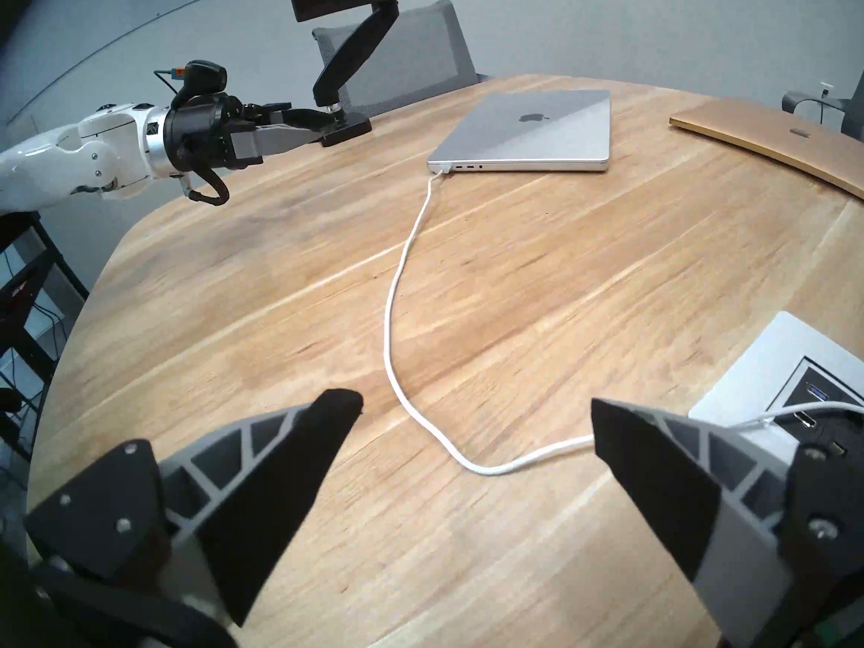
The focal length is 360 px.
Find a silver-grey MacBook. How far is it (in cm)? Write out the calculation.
Location: (552, 129)
Edges: (452, 131), (609, 130)
Span in pixels = √((609 - 452)² + (131 - 130)²) = 157 px
True span ≈ 21.6 cm
Distance = focal length × true span / span in pixels = 360 × 21.6 / 157 = 49.5 cm
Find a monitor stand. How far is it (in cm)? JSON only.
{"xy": [366, 37], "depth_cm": 56.6}
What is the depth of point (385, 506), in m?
0.17
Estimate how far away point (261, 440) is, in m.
0.08
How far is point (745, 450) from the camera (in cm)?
6.7
